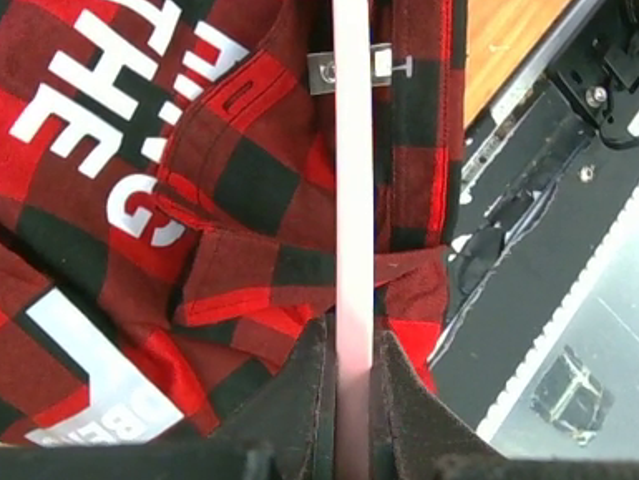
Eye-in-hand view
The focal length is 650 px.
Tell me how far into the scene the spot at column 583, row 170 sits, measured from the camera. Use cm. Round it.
Approximately 42 centimetres

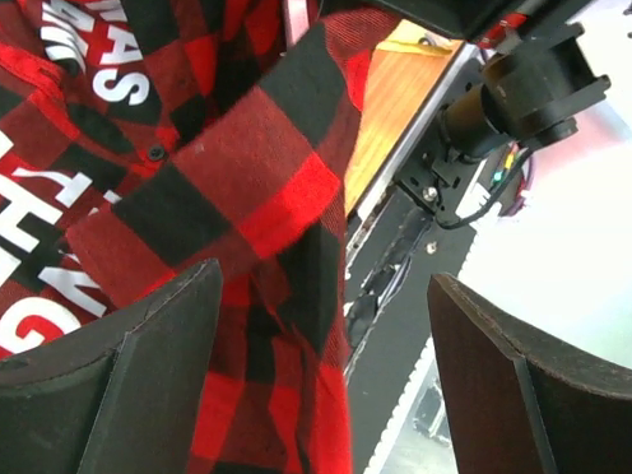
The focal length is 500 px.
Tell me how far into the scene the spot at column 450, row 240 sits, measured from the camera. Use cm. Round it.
Approximately 47 centimetres

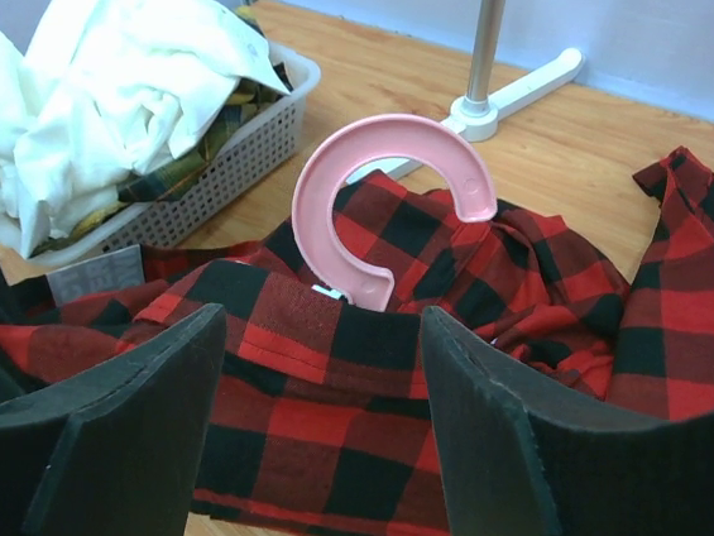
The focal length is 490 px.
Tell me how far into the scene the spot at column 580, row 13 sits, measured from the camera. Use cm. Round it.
Approximately 60 centimetres

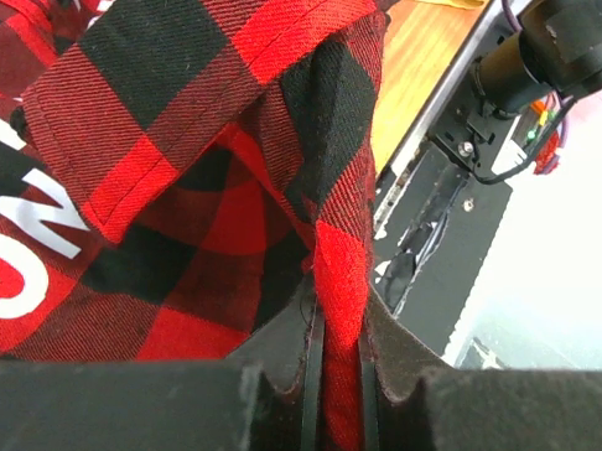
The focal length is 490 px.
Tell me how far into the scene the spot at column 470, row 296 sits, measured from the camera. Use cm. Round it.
Approximately 39 centimetres

